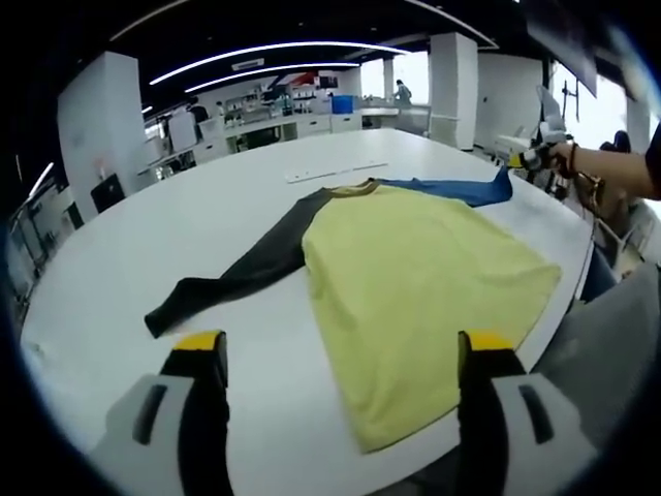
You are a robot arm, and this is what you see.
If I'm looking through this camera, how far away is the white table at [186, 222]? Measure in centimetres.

Its depth is about 41.5 centimeters.

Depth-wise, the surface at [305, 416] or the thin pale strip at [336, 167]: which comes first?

The surface at [305, 416], I think.

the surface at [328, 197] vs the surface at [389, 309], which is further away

The surface at [328, 197] is farther.

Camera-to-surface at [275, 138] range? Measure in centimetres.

300.9 centimeters, roughly.

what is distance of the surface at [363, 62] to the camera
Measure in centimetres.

514.4 centimeters from the camera.

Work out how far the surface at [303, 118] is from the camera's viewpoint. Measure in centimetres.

It's 213.8 centimeters away.

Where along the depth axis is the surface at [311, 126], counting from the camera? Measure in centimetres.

Its depth is about 220.6 centimeters.

